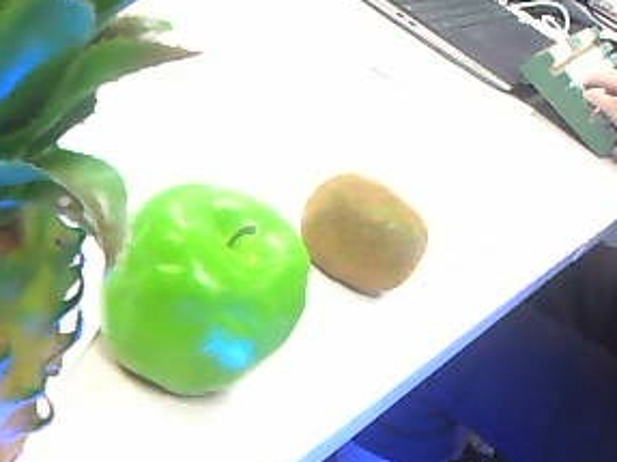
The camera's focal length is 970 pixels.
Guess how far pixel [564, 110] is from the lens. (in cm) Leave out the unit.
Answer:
98.7
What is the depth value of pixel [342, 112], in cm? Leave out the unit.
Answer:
73.4
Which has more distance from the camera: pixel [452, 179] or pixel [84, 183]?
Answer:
pixel [452, 179]
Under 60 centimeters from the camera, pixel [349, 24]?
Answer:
no
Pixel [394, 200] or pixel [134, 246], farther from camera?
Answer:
pixel [394, 200]
